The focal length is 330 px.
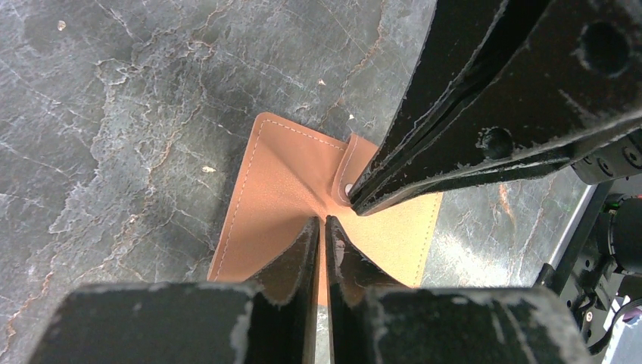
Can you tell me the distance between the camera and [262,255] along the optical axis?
0.143 meters

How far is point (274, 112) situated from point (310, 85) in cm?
2.5

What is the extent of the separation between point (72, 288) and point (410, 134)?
0.443 feet

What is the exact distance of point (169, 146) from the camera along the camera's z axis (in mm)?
138

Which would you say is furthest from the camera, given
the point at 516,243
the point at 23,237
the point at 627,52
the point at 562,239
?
the point at 562,239

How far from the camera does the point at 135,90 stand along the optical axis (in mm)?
133

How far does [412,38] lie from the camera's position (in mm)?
199

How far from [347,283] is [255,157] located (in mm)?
86

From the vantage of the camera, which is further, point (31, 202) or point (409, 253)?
point (409, 253)

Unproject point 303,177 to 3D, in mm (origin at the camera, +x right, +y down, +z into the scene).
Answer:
(-10, -3, 152)

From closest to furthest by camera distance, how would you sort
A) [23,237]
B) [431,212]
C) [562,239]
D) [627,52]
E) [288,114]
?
[627,52], [23,237], [288,114], [431,212], [562,239]

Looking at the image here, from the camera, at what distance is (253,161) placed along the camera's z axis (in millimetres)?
145

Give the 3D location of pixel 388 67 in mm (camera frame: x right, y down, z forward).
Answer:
(36, -67, 190)

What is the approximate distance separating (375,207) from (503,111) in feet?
0.224

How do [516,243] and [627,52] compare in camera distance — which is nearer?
[627,52]

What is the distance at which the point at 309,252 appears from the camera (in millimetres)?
100

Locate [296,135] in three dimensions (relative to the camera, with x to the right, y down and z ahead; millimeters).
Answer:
(-14, -22, 152)

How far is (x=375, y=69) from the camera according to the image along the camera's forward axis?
7.30 inches

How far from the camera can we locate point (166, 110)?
0.138 metres

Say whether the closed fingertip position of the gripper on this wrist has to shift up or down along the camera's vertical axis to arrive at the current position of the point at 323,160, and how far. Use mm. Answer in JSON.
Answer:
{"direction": "up", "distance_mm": 29}

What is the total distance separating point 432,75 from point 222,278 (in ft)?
0.375

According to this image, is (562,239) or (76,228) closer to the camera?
(76,228)

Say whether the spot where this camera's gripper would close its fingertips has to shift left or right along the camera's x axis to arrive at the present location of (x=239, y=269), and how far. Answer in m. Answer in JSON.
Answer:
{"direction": "left", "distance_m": 0.035}

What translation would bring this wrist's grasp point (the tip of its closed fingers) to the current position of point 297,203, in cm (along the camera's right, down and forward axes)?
(-1.1, -0.9, 0.1)

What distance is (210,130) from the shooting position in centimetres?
14.5

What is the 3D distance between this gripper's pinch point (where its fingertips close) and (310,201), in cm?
1.2
